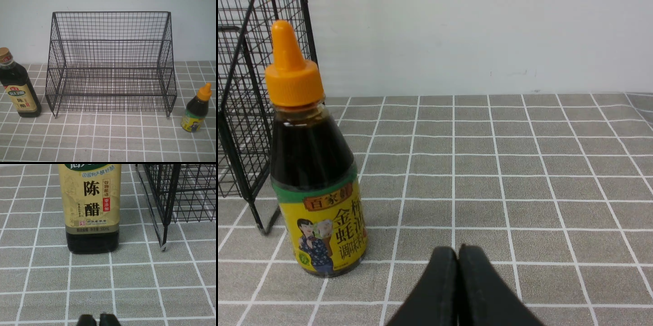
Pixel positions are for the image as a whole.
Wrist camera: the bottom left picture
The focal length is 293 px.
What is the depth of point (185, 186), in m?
0.48
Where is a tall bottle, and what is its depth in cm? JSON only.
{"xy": [90, 197], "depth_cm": 30.4}
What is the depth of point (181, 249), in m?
0.36
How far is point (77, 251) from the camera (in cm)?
35.8
